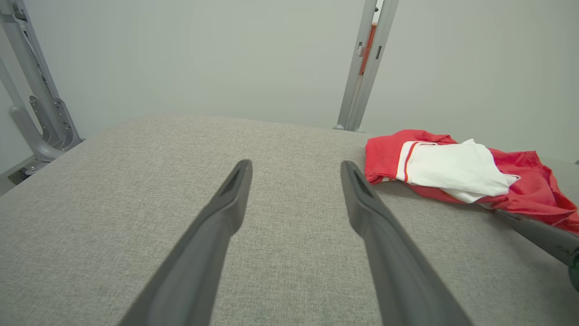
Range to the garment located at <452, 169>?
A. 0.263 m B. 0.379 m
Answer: A. 0.263 m
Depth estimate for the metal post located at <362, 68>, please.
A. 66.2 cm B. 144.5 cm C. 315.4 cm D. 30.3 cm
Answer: A. 66.2 cm
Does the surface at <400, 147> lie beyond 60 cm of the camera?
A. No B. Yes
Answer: A. No
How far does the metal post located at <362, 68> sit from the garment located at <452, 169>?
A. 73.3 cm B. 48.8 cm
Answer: B. 48.8 cm
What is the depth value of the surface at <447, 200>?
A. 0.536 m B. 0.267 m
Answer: B. 0.267 m
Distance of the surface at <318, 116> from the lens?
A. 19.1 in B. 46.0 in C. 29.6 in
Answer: C. 29.6 in
